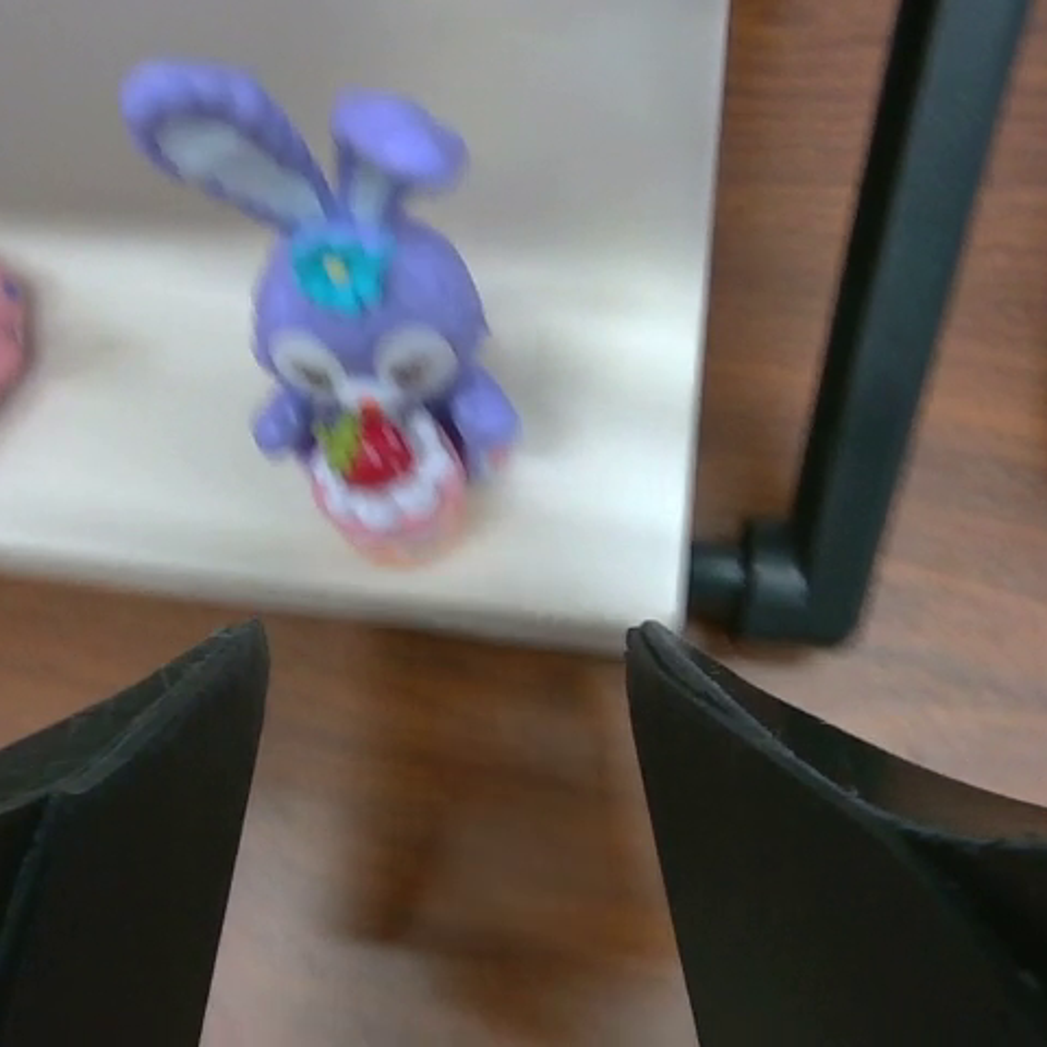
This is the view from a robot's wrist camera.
Where along the depth axis is the flower-crowned figurine at (371, 332), counting from the camera in meters? A rough figure will do.
Answer:
Roughly 0.13 m from the viewpoint.
Determine whether the strawberry is narrower than 0.03 m.
Answer:
yes
